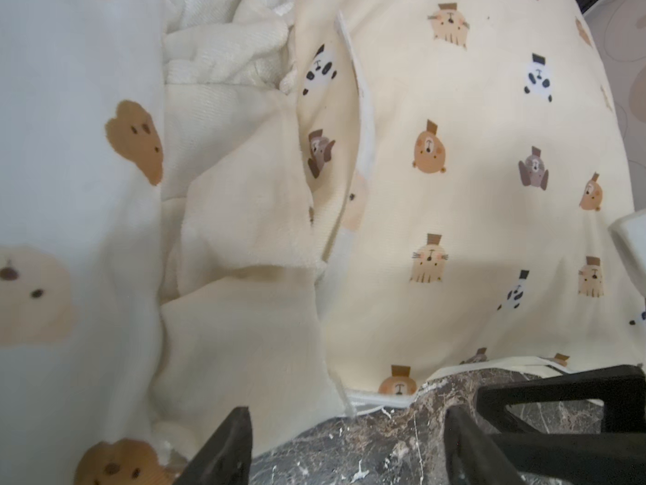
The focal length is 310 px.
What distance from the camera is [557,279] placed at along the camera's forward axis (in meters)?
0.227

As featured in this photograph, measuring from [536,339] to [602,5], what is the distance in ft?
2.044

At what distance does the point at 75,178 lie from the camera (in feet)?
0.422

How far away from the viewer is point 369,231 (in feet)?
0.568

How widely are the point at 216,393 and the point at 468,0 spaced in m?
0.265

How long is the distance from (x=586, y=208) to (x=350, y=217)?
21.8 centimetres

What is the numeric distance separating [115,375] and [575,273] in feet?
1.008

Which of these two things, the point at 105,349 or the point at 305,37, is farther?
the point at 305,37

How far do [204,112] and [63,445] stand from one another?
0.559ft

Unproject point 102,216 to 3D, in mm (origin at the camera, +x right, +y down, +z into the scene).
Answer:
(-88, -10, 133)

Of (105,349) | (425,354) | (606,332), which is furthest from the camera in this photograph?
(606,332)

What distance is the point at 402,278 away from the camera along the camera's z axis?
184 millimetres

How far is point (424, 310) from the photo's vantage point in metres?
0.191

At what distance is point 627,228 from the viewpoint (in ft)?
0.380

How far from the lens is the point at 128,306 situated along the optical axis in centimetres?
13.6

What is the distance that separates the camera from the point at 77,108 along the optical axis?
137mm

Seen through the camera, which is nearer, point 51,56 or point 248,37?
point 51,56

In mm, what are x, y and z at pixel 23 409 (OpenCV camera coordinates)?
(-101, 53, 112)

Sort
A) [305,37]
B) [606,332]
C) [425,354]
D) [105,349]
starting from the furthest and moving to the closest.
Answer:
[606,332] → [305,37] → [425,354] → [105,349]

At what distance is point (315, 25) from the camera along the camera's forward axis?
0.216m

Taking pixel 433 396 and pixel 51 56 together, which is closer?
pixel 51 56

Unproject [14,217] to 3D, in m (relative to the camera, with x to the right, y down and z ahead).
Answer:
(-0.106, -0.008, 0.116)

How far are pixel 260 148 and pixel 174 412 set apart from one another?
0.426 ft
